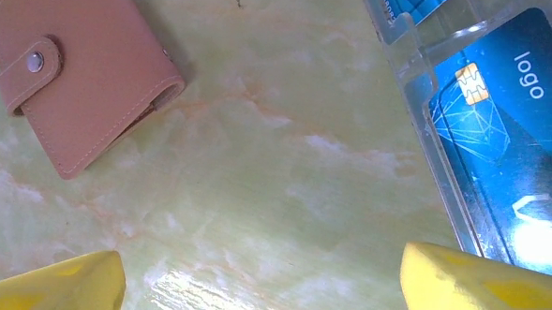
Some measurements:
how far the card holder at pixel 86,69 from gripper fingers
(A) 19.1 cm (B) 29.6 cm (C) 12.3 cm
C

What advance is still needed to bring the fingertips level with the small metal snap at pixel 37,59?
(A) 6.8 cm (B) 9.7 cm (C) 13.9 cm
B

Am I to the right of the small metal snap at pixel 37,59, meaning I should slide left?
(A) No (B) Yes
B

To aim at the small metal snap at pixel 37,59, must I shift up or down in what my camera sees?
(A) up (B) down
A

